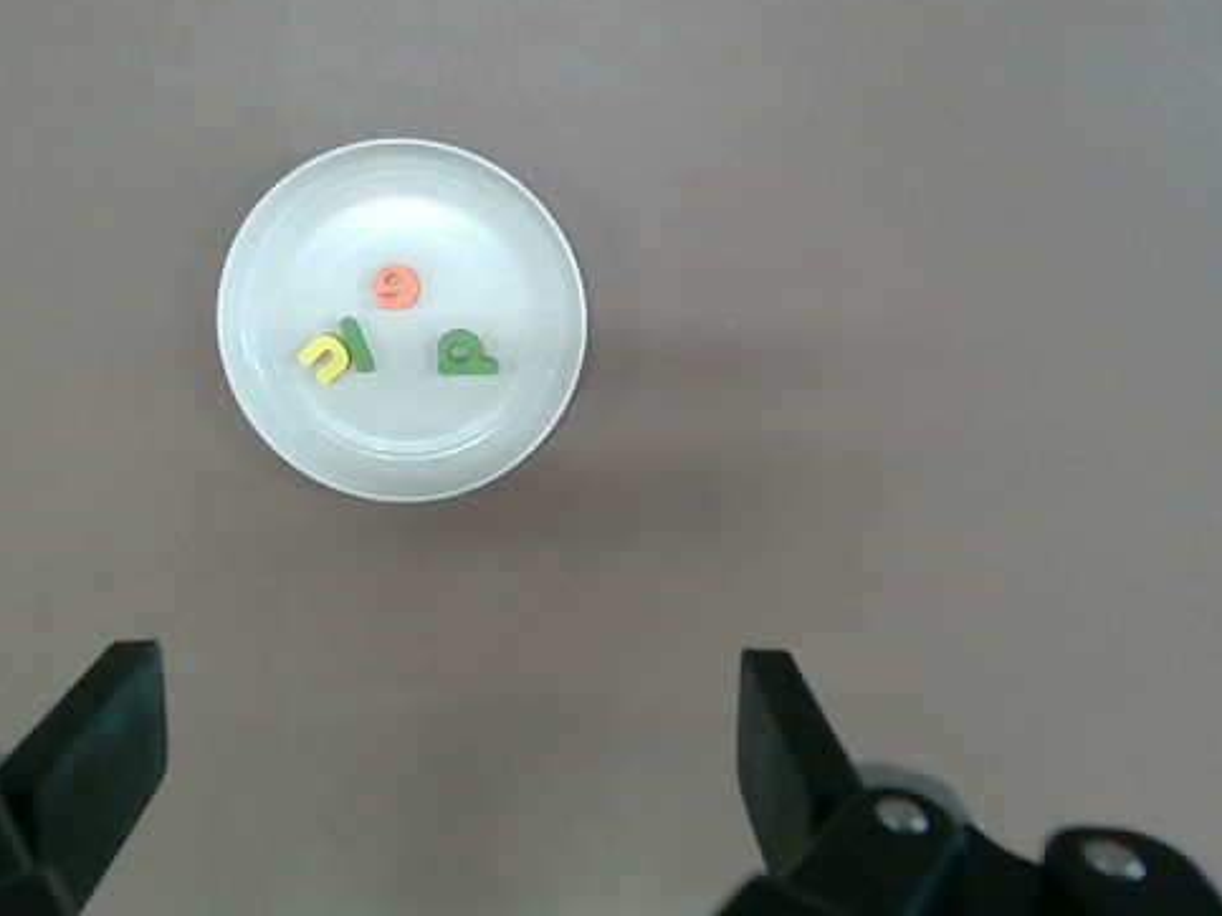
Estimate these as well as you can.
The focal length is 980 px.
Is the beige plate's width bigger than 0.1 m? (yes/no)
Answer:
Yes
